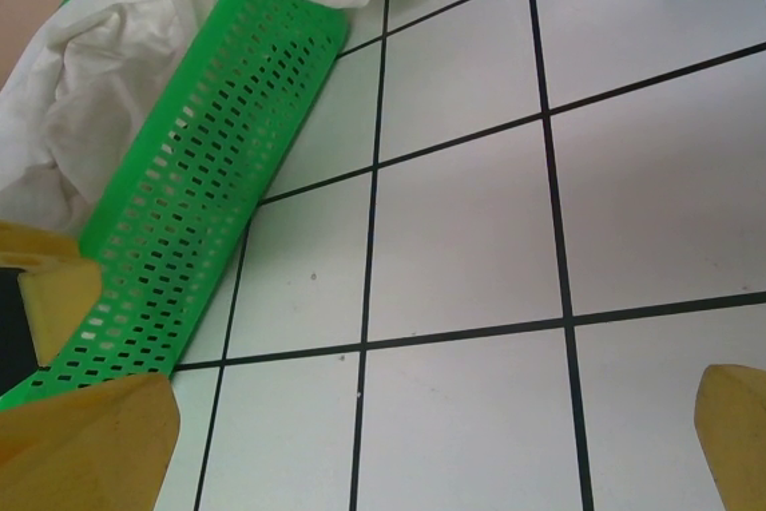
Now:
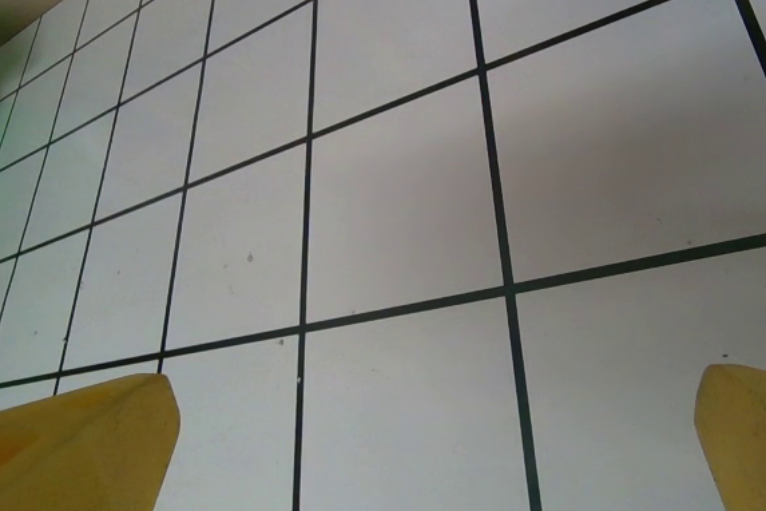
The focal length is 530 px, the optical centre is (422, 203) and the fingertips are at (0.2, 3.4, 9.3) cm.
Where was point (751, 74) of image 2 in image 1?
out of view
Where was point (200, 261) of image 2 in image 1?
[265, 276]
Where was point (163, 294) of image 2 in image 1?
[227, 306]
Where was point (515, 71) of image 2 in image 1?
[577, 116]
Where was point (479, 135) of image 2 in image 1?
[541, 174]
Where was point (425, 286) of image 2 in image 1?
[486, 313]
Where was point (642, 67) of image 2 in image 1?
[699, 121]
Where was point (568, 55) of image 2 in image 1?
[628, 105]
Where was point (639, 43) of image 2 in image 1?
[697, 99]
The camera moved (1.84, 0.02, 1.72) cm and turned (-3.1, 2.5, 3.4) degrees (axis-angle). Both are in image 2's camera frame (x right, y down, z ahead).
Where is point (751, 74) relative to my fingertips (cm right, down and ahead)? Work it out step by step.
Match in image 1: out of view, so can't triangulate
Depth ~ 17.5 cm
Right of the camera = (x - centre x) * depth / focal length = (751 - 422) * 17.5 / 530 = 10.9 cm
Down from the camera = (y - centre y) * depth / focal length = (74 - 203) * 17.5 / 530 = -4.3 cm
Offset = (right, down, depth) - fingertips = (10.9, -4.3, 17.5) - (0.2, 3.4, 9.3) = (10.7, -7.7, 8.2) cm
Would the fingertips close on that exact spot? no
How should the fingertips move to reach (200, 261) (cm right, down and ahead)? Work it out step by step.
Match in image 1: (265, 276)
Lens distortion: small
With the camera's turn undone = (265, 276) rotated by (3.1, -2.5, -3.4) degrees = (244, 258)
Disparity in x = 244 - 200 = 44 px
Pixels from centre = 244 - 422 = -178 px
Depth = (focal length * move right - pixels from centre * move ahead) / disparity = (530 * 1.84 - (-178) * 1.72) / 44 = (975.2 - (-306.16)) / 44 = 1281.36 / 44 = 29.1 cm
Right of the camera = (x - centre x) * depth / focal length = (200 - 422) * 29.1 / 530 = -12.2 cm
Down from the camera = (y - centre y) * depth / focal length = (261 - 203) * 29.1 / 530 = 3.2 cm
Offset = (right, down, depth) - fingertips = (-12.2, 3.2, 29.1) - (0.2, 3.4, 9.3) = (-12.4, -0.2, 19.8) cm
Would the fingertips close on that exact spot? no
